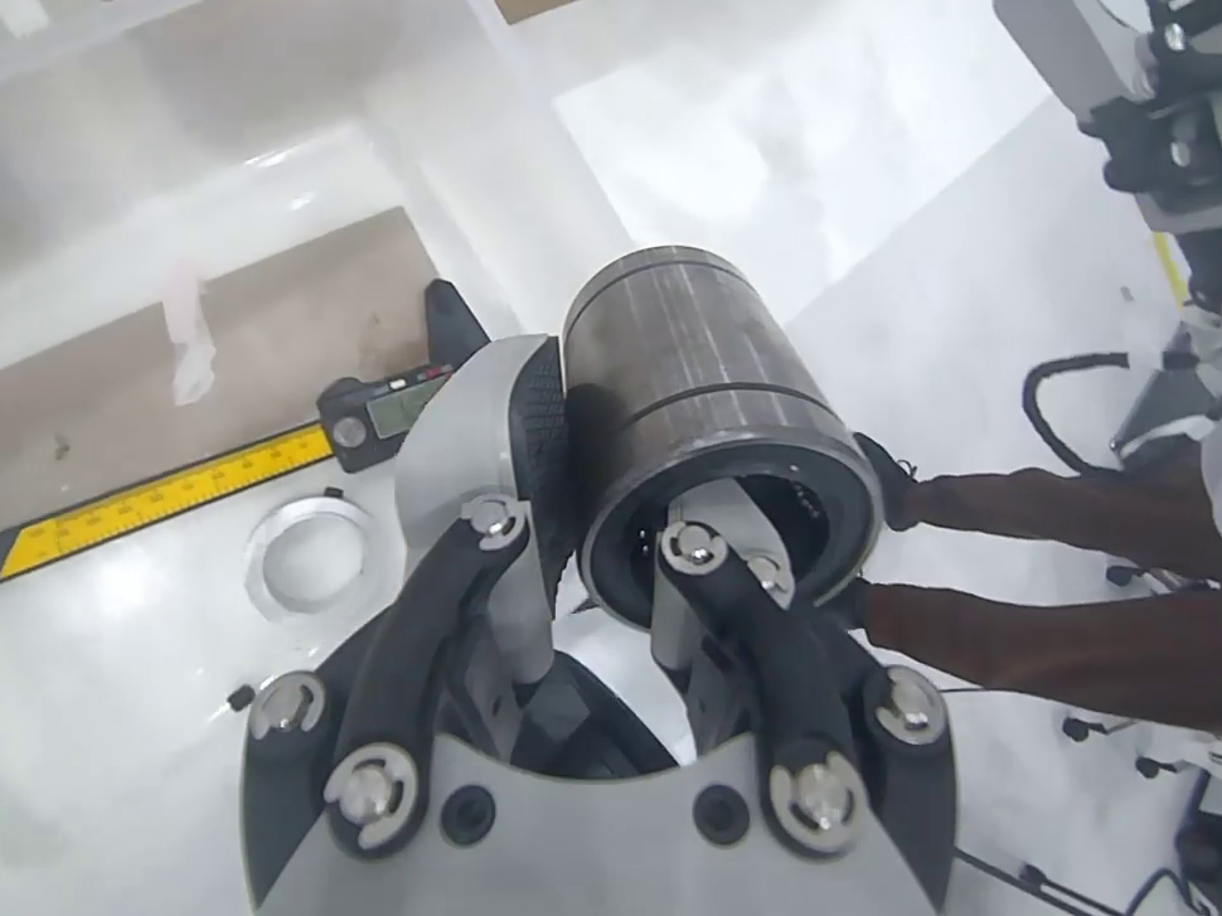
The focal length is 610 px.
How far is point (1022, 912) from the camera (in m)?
1.444
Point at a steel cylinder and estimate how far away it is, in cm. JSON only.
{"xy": [707, 427], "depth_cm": 9.9}
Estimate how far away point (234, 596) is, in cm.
22.1
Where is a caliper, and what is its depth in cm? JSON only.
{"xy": [116, 503], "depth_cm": 20.1}
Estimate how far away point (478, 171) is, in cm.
27.3
